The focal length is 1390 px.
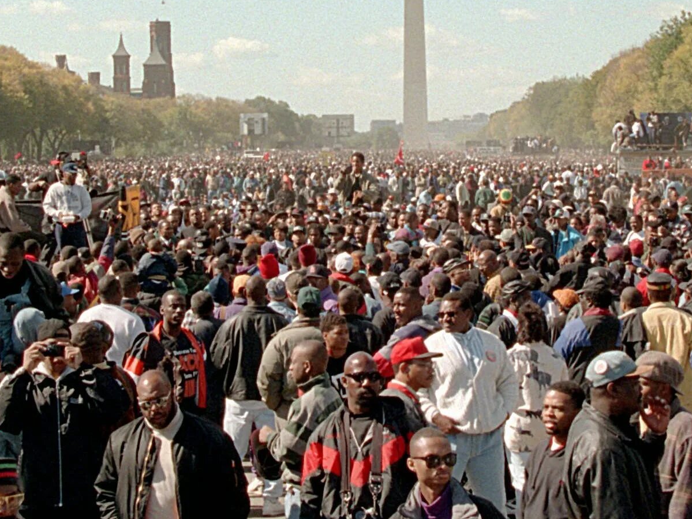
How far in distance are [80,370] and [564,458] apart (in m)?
2.46

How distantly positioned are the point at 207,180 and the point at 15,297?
41.9 meters

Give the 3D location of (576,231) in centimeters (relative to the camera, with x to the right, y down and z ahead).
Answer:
(296, -36, 1772)

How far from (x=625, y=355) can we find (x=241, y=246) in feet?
34.3

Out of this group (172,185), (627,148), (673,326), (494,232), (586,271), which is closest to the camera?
(673,326)

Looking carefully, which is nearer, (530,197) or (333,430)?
(333,430)

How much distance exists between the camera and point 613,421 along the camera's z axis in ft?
17.6

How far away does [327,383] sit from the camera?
6919mm

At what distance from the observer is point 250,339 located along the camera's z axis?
29.7ft

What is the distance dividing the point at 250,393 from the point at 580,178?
1184 inches

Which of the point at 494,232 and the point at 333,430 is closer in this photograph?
the point at 333,430

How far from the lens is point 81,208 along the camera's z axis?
16.1m

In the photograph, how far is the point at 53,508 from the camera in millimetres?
6486

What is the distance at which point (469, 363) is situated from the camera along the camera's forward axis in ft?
24.7

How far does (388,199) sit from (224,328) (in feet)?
76.0

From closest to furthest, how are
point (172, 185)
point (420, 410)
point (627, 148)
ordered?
point (420, 410), point (627, 148), point (172, 185)

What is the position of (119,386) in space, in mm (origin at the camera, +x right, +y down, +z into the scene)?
(-1076, 604, 6672)

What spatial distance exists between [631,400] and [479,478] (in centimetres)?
239

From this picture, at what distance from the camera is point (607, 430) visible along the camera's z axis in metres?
5.30

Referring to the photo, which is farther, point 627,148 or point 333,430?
point 627,148

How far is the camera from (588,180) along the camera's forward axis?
132 feet

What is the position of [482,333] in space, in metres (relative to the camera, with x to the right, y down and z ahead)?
(0.75, 0.41, 7.68)

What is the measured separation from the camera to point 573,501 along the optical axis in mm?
5342
